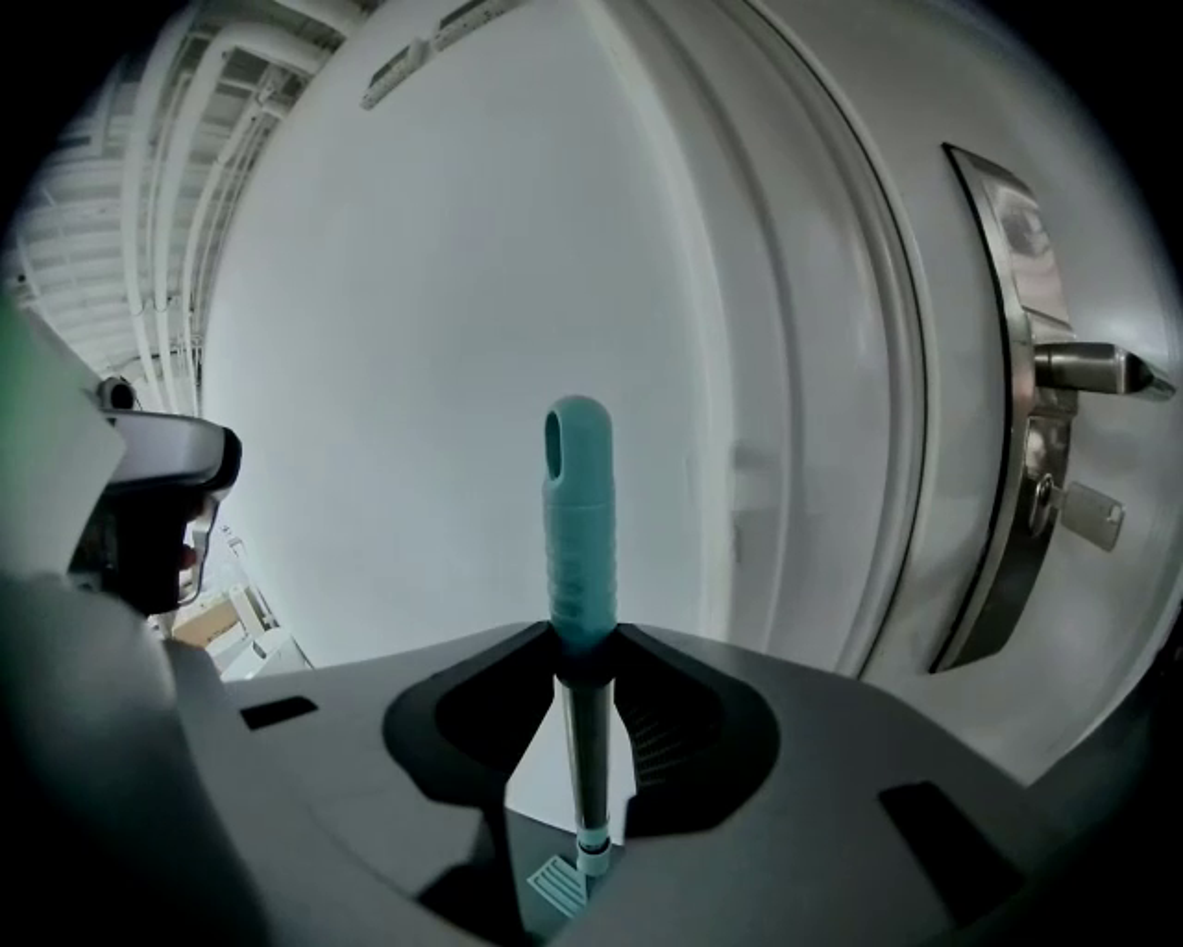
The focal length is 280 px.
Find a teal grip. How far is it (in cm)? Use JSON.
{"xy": [577, 489], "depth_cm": 8.4}
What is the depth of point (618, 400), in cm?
13.4
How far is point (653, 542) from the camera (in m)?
0.144
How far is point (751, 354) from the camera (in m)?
0.088
